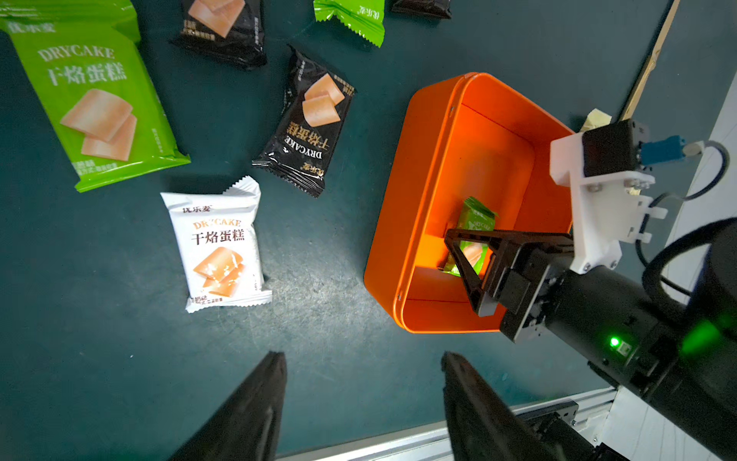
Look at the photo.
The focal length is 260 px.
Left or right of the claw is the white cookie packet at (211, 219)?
left
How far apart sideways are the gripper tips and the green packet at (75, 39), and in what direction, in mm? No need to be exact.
left: 136 mm
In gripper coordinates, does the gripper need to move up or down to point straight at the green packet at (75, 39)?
up
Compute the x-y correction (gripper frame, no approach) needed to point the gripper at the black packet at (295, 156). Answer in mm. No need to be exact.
left: 47 mm, up: 49 mm
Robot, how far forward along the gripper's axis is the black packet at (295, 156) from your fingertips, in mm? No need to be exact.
110 mm
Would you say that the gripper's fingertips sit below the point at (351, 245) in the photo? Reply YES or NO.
YES
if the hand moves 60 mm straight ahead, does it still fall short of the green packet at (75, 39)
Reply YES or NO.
YES
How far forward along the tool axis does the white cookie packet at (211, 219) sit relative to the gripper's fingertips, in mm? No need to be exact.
81 mm
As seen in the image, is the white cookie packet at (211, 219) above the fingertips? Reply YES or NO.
YES
